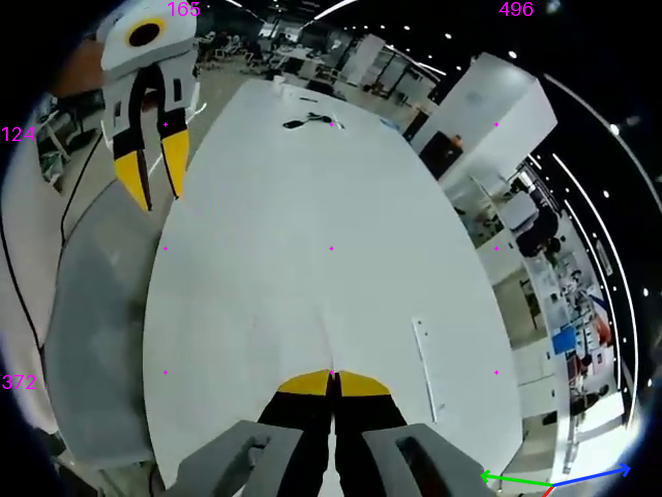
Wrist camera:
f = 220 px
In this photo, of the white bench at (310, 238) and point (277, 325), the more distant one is the white bench at (310, 238).
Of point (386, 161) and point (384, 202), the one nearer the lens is point (384, 202).
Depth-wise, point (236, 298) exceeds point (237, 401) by 3.4 in.
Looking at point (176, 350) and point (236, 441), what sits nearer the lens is point (236, 441).
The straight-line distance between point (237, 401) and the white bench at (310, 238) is 14.5 in.
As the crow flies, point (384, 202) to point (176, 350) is 28.1 in.
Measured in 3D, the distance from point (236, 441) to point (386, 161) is 42.7 in.
